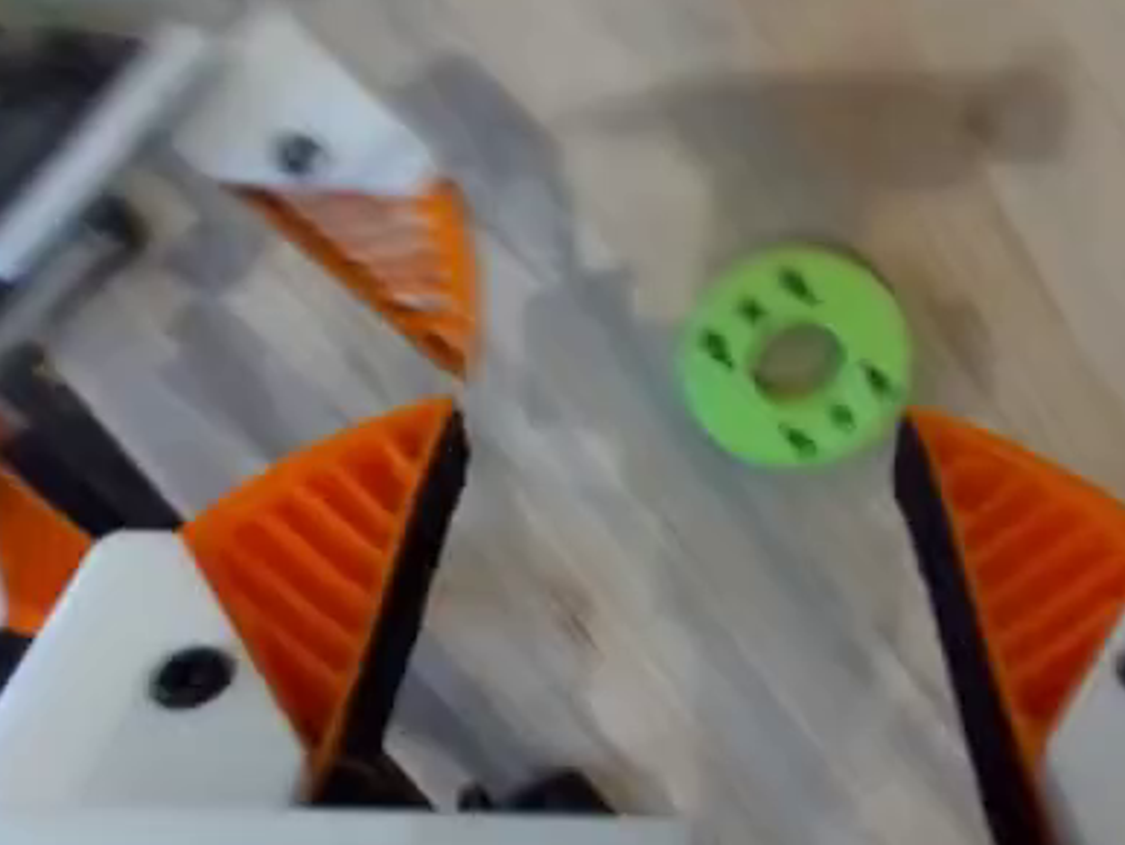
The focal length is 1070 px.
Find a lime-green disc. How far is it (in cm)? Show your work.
Position in the image: (797, 295)
Opposite edges: (677, 356), (910, 356)
Span in pixels = 910 - 677 = 233 px
Physical span ≈ 9.1 cm
Depth = focal length · physical span / span in pixels = 1070 · 9.1 / 233 = 41.8 cm
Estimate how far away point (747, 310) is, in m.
0.419
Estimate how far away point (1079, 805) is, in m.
0.104
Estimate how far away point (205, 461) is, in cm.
46.0
